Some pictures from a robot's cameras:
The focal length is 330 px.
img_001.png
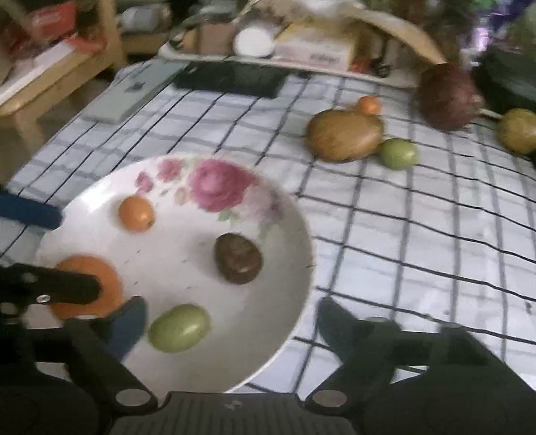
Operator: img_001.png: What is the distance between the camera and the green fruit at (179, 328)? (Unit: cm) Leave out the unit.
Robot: 17.6
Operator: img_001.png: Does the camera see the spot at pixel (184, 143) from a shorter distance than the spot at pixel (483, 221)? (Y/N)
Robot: N
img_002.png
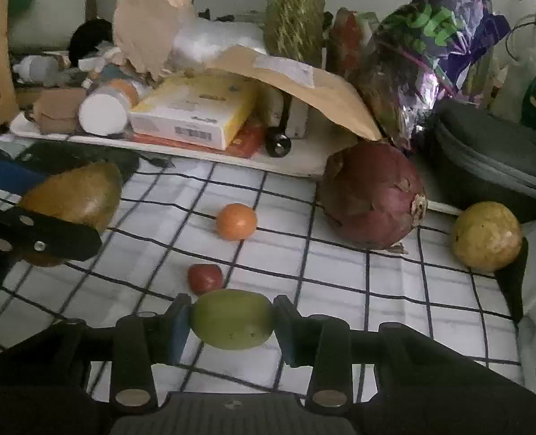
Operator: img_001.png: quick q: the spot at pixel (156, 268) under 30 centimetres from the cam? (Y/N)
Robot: Y
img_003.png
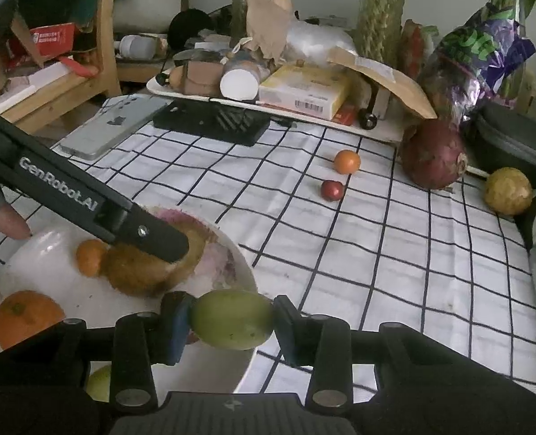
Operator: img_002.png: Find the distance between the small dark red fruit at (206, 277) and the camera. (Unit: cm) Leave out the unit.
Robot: 20.0
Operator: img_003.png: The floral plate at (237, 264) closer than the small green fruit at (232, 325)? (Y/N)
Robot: N
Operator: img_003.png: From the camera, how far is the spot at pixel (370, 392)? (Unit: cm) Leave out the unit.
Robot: 19.0
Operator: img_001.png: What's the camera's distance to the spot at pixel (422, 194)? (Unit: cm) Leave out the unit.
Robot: 28.1
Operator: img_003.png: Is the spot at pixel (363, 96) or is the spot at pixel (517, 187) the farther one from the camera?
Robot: spot at pixel (363, 96)
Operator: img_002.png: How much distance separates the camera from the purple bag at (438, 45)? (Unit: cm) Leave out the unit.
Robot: 26.2
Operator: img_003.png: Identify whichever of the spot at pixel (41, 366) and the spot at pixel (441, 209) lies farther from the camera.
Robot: spot at pixel (441, 209)
